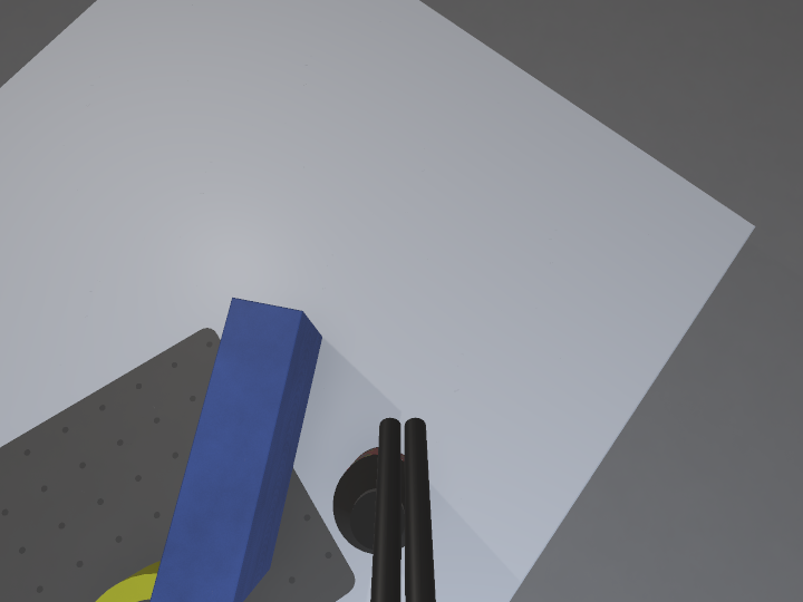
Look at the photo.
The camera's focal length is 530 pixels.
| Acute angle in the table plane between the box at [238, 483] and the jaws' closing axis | 79 degrees |
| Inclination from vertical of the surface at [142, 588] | 90 degrees |
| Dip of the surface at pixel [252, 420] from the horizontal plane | 0 degrees |
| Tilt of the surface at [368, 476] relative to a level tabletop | 66 degrees |
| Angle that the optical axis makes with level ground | 77 degrees |
